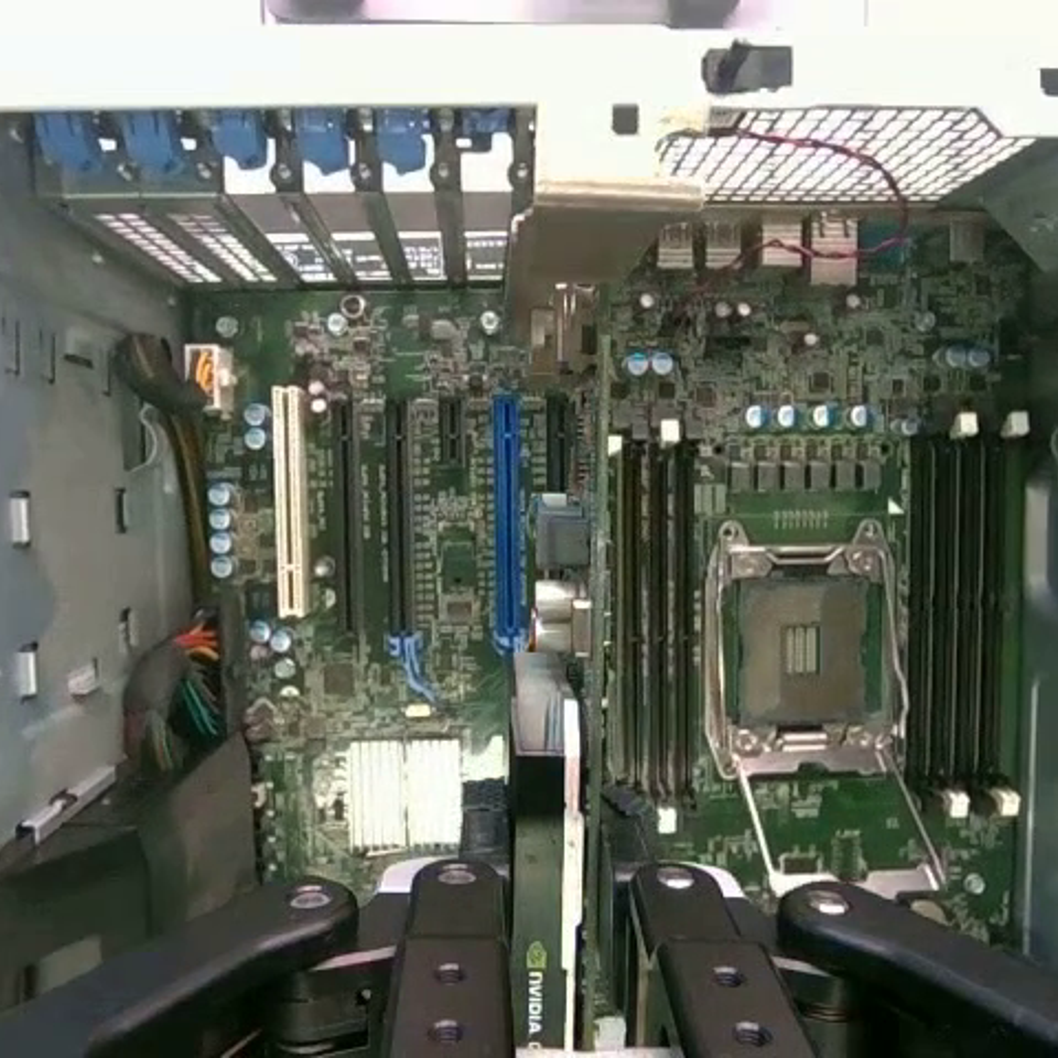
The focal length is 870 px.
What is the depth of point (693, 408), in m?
0.337
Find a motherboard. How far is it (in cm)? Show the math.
Pixel: (735, 497)
Endpoints: (217, 580), (1017, 580)
Apparent size = 1017 − 217 = 800 px
Physical size ≈ 31.5 cm
Distance from the camera = focal length × physical size ÷ apparent size = 870 × 31.5 ÷ 800 = 34.3 cm
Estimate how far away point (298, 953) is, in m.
0.090
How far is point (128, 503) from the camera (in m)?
0.282
